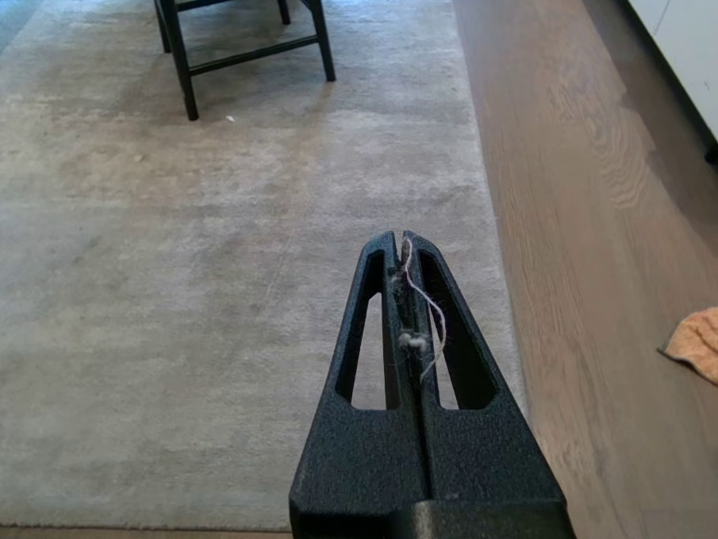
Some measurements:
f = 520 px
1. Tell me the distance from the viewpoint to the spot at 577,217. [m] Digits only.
1.117
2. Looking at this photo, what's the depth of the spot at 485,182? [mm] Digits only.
1189
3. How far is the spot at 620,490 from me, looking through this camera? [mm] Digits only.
776
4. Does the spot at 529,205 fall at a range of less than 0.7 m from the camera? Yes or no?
no
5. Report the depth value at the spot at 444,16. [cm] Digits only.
167.3
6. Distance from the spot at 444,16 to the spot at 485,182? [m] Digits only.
0.785
